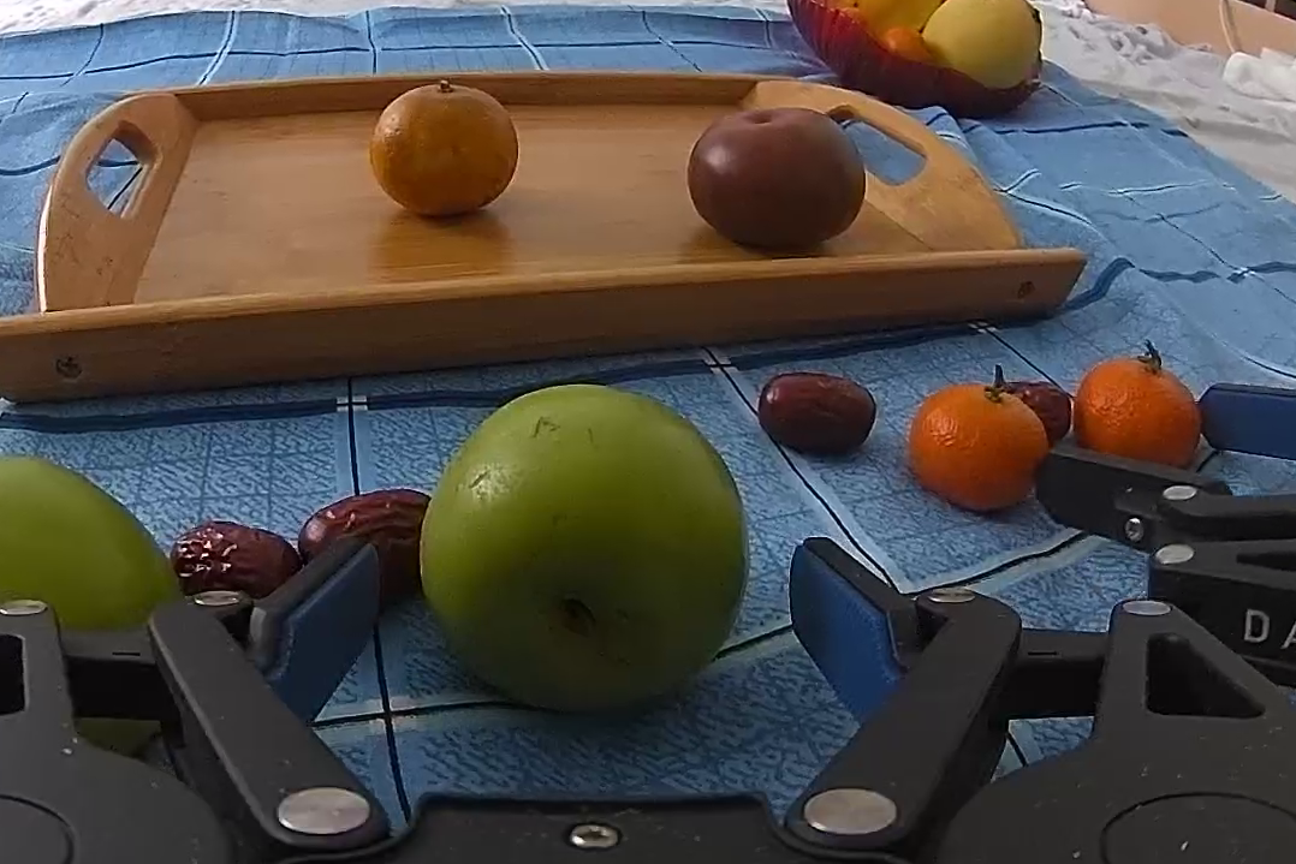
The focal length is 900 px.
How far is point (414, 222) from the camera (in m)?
0.329
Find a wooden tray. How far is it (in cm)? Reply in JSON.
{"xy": [307, 327], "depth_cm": 23.6}
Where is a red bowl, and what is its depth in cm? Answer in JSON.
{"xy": [849, 39], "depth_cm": 59.7}
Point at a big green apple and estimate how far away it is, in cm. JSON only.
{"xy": [581, 547], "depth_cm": 13.6}
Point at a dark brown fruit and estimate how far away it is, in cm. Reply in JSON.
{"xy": [777, 177], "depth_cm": 31.1}
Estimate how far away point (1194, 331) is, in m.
0.294
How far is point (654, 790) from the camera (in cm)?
14.0
